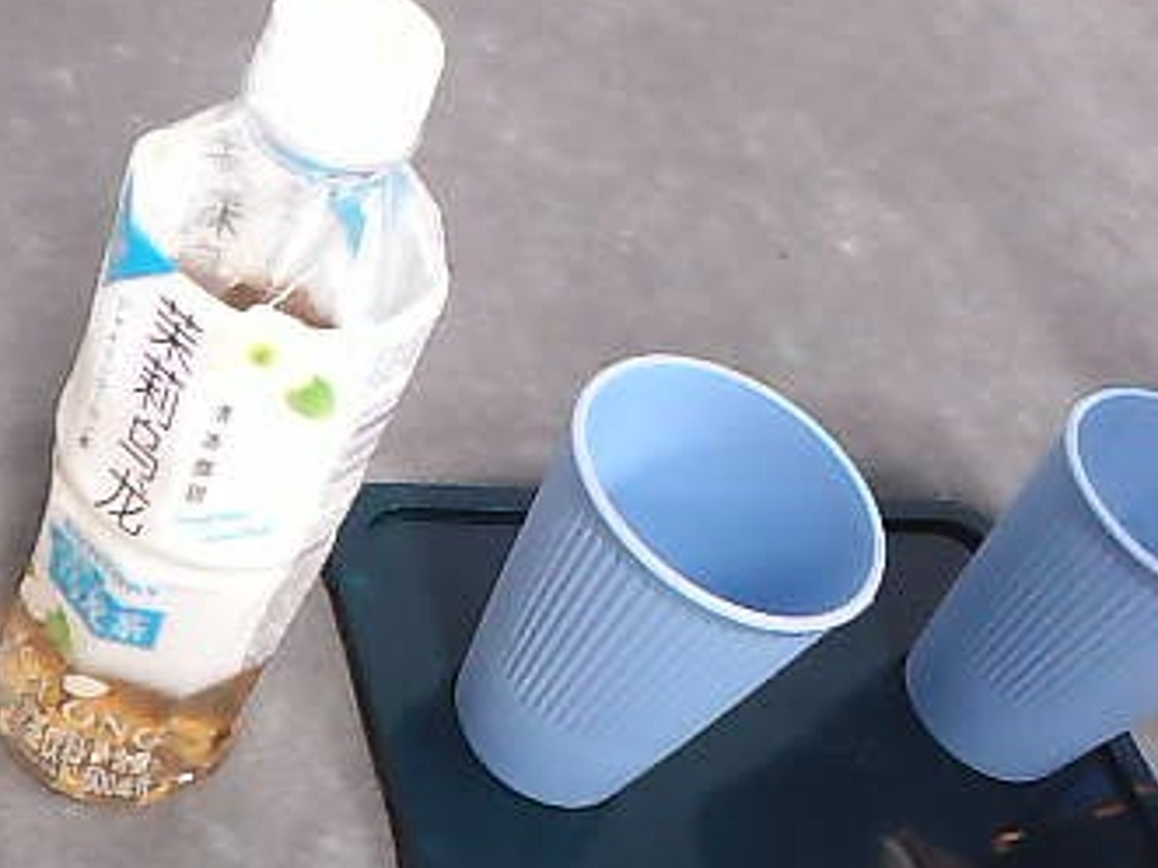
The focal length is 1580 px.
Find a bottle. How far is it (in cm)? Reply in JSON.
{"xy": [271, 299], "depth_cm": 27.4}
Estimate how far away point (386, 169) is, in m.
0.272
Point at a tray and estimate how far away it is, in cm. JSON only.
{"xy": [729, 862], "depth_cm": 44.0}
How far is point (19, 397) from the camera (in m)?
0.460
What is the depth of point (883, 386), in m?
0.617
